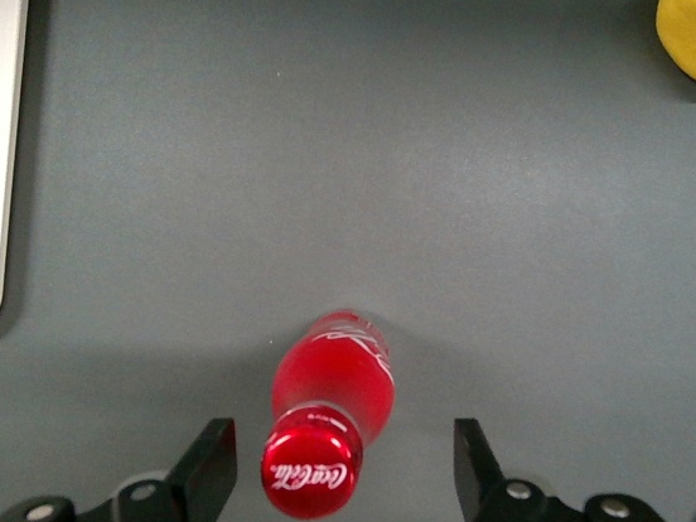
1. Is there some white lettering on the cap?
Yes, there is.
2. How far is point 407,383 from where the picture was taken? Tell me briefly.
Depth: 12.2 inches.
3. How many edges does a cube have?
Twelve edges.
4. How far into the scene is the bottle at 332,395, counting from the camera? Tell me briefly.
6.1 inches.
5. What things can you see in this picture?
A red bottle, black gripper fingers, a yellow object and a white edge, on a grey surface.
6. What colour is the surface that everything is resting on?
The surface is grey.
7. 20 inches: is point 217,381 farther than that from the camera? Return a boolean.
false
